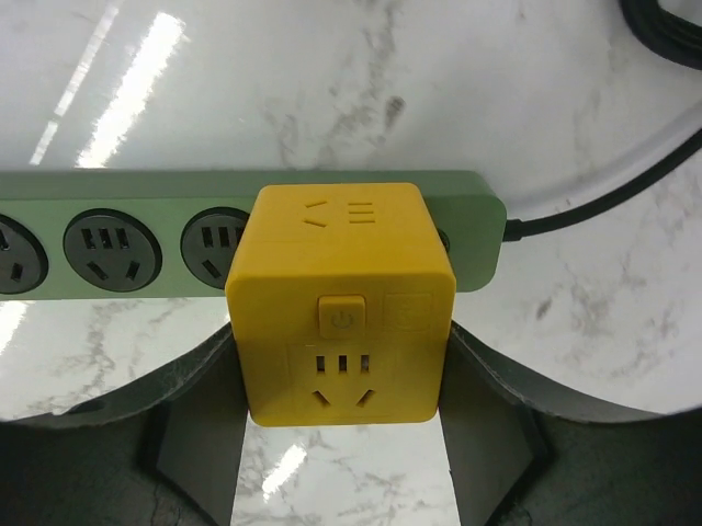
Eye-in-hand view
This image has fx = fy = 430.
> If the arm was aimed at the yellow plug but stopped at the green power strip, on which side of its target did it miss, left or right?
left
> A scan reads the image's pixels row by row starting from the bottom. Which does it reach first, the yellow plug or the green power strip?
the yellow plug
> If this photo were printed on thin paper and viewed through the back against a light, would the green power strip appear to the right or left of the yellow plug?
right
